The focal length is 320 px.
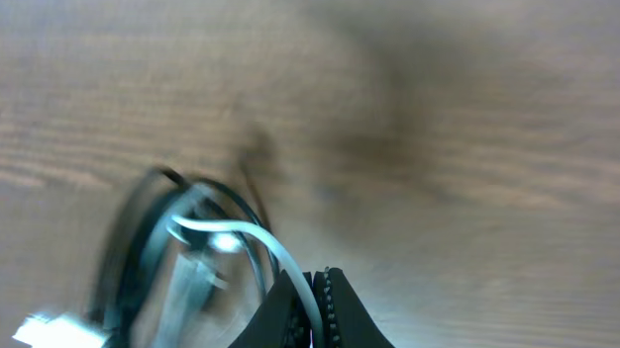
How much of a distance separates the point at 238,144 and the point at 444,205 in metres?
0.161

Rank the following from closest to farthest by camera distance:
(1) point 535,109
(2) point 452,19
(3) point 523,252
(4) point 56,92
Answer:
(3) point 523,252
(1) point 535,109
(2) point 452,19
(4) point 56,92

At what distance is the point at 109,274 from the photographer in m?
0.243

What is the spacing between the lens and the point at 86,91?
0.922ft

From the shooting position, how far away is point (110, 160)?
0.864 ft

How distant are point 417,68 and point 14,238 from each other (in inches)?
13.74

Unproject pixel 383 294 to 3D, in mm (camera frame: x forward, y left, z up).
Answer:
(219, -50, -82)

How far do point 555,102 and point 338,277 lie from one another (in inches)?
9.53

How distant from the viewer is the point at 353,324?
0.064 meters

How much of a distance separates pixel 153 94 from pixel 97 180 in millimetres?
84

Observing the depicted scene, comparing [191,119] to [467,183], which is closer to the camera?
[467,183]

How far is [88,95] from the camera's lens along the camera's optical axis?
28.0 cm

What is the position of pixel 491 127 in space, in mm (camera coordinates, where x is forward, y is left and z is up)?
(236, -134, 35)

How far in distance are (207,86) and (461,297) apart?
24.9cm

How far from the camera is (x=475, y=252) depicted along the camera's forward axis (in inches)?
8.59

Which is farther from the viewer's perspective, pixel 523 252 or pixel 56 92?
pixel 56 92

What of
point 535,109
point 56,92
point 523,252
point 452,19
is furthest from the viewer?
point 56,92

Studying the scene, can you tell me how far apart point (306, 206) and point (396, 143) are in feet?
0.268

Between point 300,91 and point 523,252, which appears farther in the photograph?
point 300,91

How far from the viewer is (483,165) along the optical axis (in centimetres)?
23.0

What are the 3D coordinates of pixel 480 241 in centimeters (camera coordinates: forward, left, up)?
(21.9, -11.7, -4.7)

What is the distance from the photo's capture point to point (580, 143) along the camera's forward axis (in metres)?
0.226

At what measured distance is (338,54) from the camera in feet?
0.860
